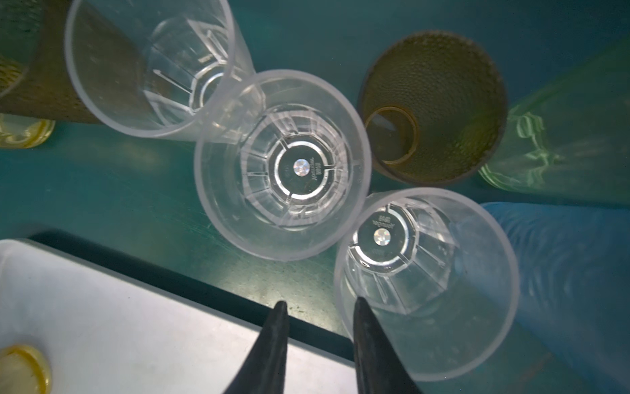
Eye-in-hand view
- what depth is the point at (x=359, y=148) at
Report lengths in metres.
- around 0.104 m
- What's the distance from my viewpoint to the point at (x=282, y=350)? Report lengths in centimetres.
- around 8.1 cm
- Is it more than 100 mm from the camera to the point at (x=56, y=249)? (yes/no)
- yes
